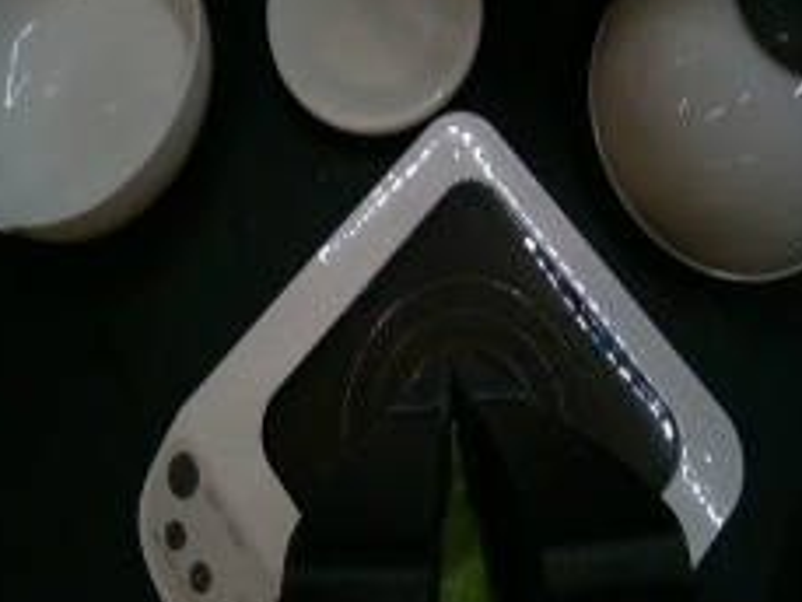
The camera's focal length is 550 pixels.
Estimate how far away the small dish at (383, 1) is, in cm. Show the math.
Physical size ≈ 9.6 cm
Edge pixels: (267, 12), (481, 12)
Apparent size = 481 − 267 = 214 px
Depth = focal length × physical size ÷ apparent size = 550 × 9.6 ÷ 214 = 24.7 cm
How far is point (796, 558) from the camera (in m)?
0.200
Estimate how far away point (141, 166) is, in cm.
20.0
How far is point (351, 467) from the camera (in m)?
0.091
